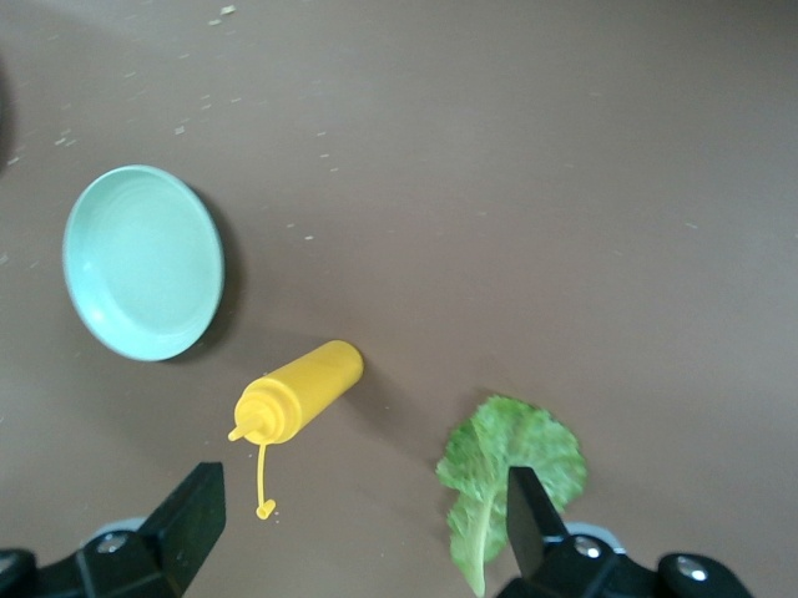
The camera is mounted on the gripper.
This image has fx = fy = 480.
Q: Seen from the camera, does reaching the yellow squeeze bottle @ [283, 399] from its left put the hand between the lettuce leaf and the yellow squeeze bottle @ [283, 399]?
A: no
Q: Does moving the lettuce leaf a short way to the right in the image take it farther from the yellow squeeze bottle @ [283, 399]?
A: yes
